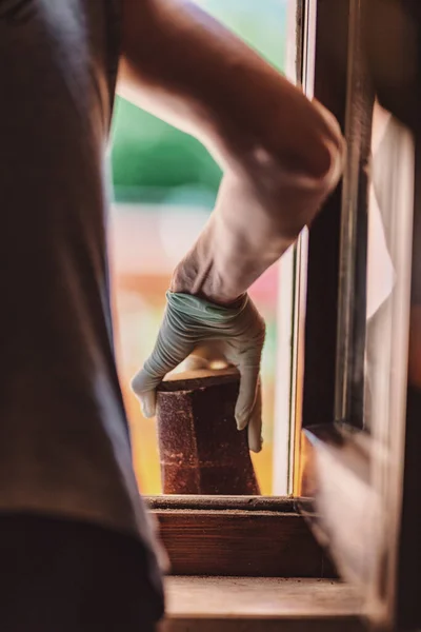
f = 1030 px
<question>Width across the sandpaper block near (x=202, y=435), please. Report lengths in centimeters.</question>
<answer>Roughly 8.2 centimetres</answer>
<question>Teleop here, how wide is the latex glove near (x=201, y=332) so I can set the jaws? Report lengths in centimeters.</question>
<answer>Roughly 10.7 centimetres</answer>
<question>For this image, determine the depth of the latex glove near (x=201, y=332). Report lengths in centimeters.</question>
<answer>Roughly 92.9 centimetres</answer>
